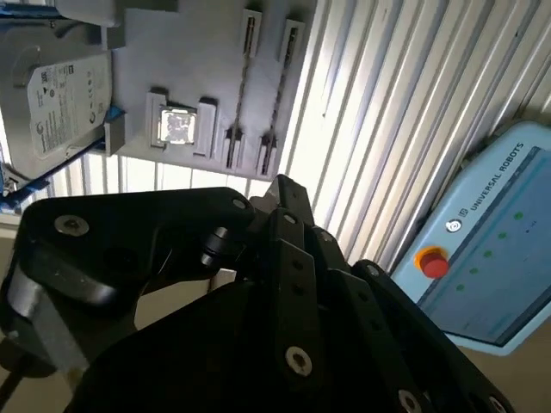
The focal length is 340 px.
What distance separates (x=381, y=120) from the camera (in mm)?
349

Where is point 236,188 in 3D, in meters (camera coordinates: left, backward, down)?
(0.043, -0.384, -0.019)

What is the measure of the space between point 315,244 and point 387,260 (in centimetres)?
35.2

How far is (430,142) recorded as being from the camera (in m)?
0.362

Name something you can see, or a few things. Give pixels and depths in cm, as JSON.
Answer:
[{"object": "ram", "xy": [244, 90], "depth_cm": 32.3}, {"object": "fixture", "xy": [172, 51], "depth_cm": 30.5}, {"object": "red button", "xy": [433, 261], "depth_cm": 37.4}]

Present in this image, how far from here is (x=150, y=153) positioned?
353 millimetres

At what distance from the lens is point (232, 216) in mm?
106

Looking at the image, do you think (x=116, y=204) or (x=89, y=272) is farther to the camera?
(x=116, y=204)

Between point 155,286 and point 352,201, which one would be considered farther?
point 352,201

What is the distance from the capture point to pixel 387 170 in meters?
0.377

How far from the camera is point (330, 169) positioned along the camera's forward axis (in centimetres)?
37.5

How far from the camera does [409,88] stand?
33.4 centimetres

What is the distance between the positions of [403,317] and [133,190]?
350mm

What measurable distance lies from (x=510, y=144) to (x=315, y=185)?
0.643ft

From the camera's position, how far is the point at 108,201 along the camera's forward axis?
8.5cm

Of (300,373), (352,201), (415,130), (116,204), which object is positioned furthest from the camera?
(352,201)

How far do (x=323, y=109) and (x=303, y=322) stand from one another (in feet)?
0.981

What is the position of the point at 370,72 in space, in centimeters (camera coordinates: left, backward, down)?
(-9.2, -32.6, -12.8)
